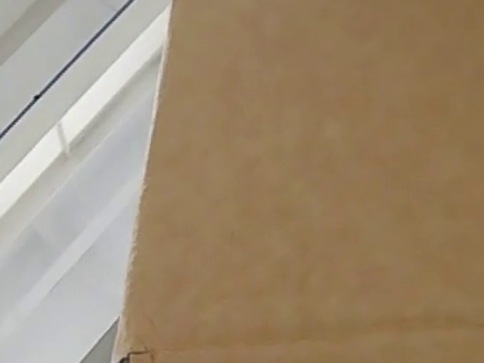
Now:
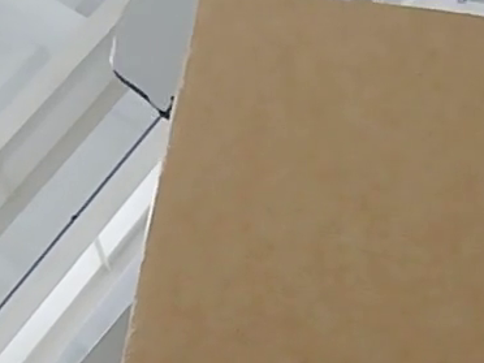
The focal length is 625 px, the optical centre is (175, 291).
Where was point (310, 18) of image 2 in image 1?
moved
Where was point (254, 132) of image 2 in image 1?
moved
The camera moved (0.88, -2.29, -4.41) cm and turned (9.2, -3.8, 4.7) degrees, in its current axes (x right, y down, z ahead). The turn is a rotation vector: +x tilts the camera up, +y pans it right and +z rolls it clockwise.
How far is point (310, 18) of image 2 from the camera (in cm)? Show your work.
In image 1: it moved, so can't triangulate
Estimated depth ≈ 9.8 cm
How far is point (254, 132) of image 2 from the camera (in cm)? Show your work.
In image 1: it moved, so can't triangulate
Estimated depth ≈ 8.7 cm
